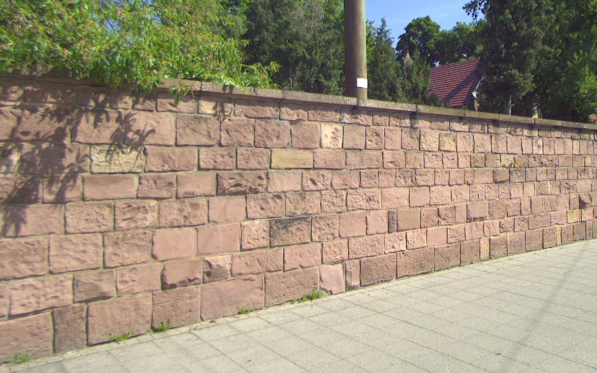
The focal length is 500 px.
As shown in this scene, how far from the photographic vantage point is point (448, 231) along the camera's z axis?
20.0 ft

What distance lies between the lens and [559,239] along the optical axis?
7.64 metres

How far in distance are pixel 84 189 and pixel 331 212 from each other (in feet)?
7.41

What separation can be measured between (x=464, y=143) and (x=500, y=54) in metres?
12.6

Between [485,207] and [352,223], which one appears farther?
[485,207]

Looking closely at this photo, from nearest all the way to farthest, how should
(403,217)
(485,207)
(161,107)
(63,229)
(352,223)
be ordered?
1. (63,229)
2. (161,107)
3. (352,223)
4. (403,217)
5. (485,207)

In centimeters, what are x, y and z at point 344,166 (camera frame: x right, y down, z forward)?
(49, -20, 520)

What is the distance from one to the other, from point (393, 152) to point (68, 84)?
3.26 m

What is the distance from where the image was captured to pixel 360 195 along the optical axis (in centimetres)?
531

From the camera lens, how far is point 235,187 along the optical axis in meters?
4.50

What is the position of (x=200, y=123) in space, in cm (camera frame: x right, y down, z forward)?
(-81, -51, 435)

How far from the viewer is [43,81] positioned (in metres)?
3.69

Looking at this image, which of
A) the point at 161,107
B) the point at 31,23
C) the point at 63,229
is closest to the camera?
the point at 31,23

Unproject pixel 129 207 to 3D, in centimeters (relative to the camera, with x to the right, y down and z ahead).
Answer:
(-128, 15, 407)

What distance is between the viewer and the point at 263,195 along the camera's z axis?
4693mm

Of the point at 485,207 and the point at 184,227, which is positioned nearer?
the point at 184,227

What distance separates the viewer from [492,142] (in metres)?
6.64

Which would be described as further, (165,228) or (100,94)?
(165,228)

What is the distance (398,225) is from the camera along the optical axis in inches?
223

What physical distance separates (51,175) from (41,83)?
2.01 ft

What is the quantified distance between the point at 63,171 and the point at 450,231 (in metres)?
4.29

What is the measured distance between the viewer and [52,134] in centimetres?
372

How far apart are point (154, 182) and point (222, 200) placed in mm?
590
